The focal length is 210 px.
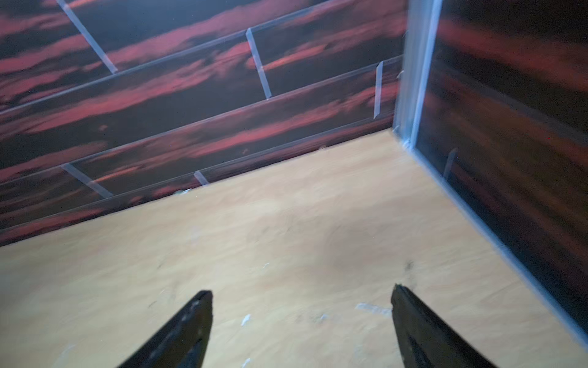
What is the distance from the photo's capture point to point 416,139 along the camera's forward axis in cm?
46.1

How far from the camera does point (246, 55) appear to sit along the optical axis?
34.9 centimetres

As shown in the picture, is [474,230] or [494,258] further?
[474,230]

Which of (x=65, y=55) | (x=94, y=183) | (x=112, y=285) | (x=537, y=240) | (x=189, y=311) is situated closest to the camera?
(x=189, y=311)

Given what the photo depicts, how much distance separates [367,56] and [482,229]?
0.32 m

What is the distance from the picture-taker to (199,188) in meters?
0.51

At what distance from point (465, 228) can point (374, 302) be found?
0.17 metres

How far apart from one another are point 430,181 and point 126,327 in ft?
1.79

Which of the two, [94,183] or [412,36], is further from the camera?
[94,183]

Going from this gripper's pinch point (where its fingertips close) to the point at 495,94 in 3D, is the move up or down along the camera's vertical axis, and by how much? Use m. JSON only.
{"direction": "up", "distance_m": 0.157}

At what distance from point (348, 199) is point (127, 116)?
44.1cm

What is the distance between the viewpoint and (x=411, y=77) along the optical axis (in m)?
0.41

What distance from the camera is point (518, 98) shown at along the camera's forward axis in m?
0.24

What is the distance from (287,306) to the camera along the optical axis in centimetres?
28.6

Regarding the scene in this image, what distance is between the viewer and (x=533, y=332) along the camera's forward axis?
216 mm

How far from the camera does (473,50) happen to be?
0.28 meters

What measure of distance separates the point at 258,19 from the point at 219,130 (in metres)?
0.20

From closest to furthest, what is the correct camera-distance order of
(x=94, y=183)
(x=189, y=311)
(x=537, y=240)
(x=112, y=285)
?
(x=189, y=311) → (x=537, y=240) → (x=112, y=285) → (x=94, y=183)

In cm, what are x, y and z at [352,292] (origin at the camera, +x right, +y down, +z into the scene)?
(7.5, 13.9, 27.9)

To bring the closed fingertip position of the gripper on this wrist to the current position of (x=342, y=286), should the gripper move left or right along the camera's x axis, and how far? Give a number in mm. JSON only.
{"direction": "right", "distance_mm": 63}

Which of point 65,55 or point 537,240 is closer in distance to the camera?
point 537,240

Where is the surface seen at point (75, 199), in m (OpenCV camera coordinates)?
(-0.547, 0.040, 0.505)

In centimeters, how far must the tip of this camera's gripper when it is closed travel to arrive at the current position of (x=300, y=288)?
22.2

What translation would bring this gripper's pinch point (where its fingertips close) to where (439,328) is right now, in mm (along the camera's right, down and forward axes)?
(47, -5, -27)

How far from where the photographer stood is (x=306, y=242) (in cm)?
34.5

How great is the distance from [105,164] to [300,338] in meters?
0.52

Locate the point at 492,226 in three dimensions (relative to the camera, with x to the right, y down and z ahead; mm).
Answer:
(299, 64, 314)
